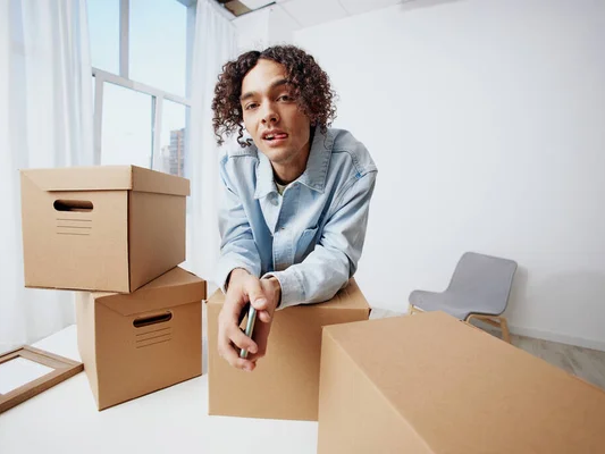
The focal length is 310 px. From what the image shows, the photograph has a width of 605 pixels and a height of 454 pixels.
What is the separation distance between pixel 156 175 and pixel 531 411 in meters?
0.70

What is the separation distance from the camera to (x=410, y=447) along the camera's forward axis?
0.85 feet

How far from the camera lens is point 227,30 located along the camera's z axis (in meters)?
2.82

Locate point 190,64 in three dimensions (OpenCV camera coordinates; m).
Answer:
(-1.01, -1.46, 2.71)

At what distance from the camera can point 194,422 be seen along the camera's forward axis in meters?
0.53

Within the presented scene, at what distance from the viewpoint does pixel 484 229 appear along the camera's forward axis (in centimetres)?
222

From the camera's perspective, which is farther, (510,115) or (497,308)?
(510,115)

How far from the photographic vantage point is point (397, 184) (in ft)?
8.10

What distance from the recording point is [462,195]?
2.27m

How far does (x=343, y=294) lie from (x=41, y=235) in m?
0.62

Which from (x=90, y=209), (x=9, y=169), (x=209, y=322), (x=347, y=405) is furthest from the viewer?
(x=9, y=169)

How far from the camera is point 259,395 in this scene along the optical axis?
55 centimetres

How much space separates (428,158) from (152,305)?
226 cm

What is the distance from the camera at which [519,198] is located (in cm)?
212

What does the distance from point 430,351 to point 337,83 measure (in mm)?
2659

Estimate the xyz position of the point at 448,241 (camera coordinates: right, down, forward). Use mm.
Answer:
(1100, 106, 2325)

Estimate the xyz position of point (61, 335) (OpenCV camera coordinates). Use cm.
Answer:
(-64, 29, 80)

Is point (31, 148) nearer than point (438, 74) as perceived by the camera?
Yes

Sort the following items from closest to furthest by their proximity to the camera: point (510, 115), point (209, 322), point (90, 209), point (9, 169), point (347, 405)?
point (347, 405), point (209, 322), point (90, 209), point (9, 169), point (510, 115)

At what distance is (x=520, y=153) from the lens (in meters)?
2.10

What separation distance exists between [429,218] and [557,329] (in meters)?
1.08

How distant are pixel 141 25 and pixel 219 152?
3.66 ft

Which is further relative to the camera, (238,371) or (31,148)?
(31,148)
